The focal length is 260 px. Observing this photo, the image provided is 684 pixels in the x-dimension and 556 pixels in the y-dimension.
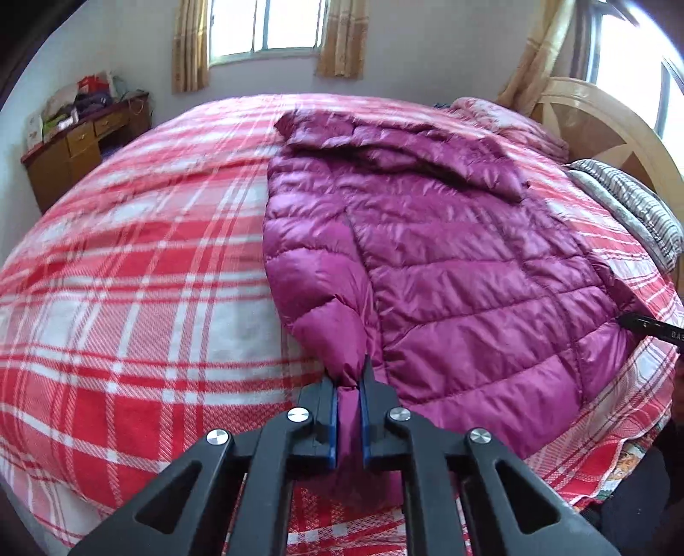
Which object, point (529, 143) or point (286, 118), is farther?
point (529, 143)

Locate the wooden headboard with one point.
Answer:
[599, 128]

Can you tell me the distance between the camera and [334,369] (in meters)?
0.108

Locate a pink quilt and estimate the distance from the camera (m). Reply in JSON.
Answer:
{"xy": [505, 123], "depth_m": 0.811}

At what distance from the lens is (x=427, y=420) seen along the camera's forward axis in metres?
0.075

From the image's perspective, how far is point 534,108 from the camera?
0.960m

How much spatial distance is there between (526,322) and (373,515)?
0.503 feet

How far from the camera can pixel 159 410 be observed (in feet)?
0.334

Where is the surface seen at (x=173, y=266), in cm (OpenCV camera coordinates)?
(-12.8, -2.1, 16.6)

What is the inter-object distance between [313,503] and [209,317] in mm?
117

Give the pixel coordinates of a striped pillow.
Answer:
[633, 205]

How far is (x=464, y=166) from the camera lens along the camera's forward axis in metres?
0.288

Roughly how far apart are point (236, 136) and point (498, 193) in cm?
47.1

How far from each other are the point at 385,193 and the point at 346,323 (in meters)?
0.165

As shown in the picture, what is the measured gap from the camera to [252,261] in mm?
178

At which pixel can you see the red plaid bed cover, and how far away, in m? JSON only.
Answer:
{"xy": [128, 277], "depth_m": 0.153}

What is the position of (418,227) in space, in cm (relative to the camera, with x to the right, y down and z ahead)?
(6.0, -5.4, 20.4)

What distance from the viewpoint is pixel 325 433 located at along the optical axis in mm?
75

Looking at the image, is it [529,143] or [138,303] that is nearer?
[138,303]

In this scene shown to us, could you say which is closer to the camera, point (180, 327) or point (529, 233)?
point (180, 327)

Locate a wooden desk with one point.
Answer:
(81, 149)

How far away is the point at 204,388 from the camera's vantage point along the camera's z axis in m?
0.115
